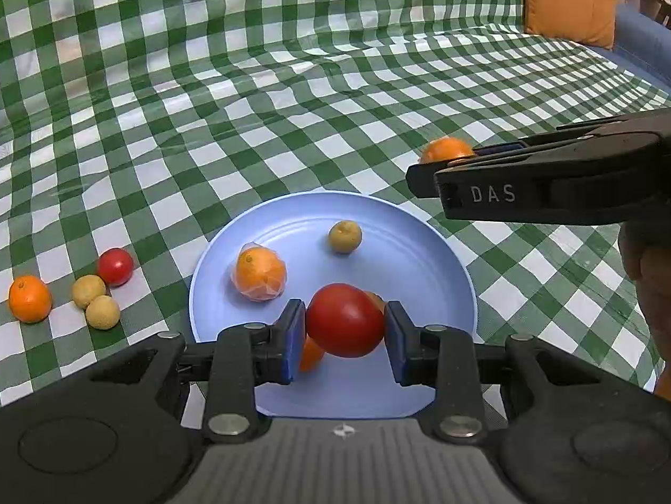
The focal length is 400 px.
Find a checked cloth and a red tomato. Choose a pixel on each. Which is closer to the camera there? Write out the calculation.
Checked cloth: at (165, 48), depth ≈ 47.8 cm
Red tomato: at (344, 320), depth ≈ 14.0 cm
Comparison: 14.0 < 47.8
Answer: red tomato
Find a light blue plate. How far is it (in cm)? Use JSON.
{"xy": [403, 261], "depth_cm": 31.8}
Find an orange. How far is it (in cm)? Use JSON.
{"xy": [29, 299], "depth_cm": 22.5}
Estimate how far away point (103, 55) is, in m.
0.422
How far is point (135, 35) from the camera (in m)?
0.438
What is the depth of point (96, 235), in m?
0.304
